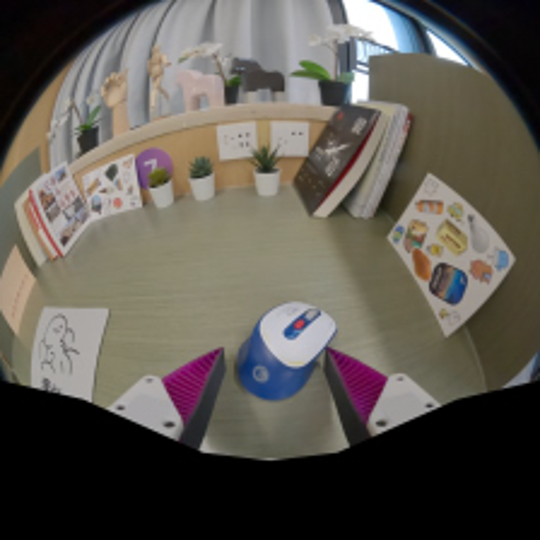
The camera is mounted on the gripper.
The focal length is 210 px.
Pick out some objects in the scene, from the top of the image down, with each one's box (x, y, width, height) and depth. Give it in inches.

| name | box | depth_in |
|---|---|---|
| book | [342, 101, 70, 118] | 13.8 |
| book | [294, 106, 94, 111] | 12.0 |
| small potted succulent | [251, 145, 29, 50] | 16.9 |
| purple round disc | [135, 147, 39, 43] | 15.7 |
| sticker sheet | [82, 154, 60, 65] | 16.2 |
| small potted succulent | [188, 157, 27, 43] | 16.1 |
| small potted succulent | [149, 166, 25, 41] | 16.1 |
| blue and white device | [236, 301, 102, 99] | 5.6 |

